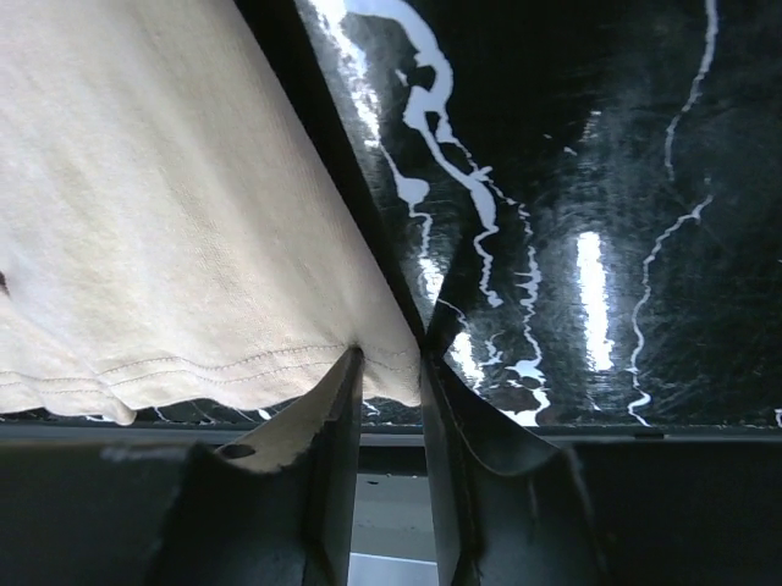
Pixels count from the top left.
Prompt: side-to-side offset of the tan cloth @ (186, 259) from fingertips
Answer in a sentence.
Response: The side offset from the fingertips to the tan cloth @ (186, 259) works out to 5.5 cm left.

Prompt: What is the projected distance from the fingertips to the tan cloth @ (186, 259) along the approach direction? Answer in a sentence.
Response: The forward offset of the tan cloth @ (186, 259) from the gripper's fingertips along the approach axis is 1.1 cm.

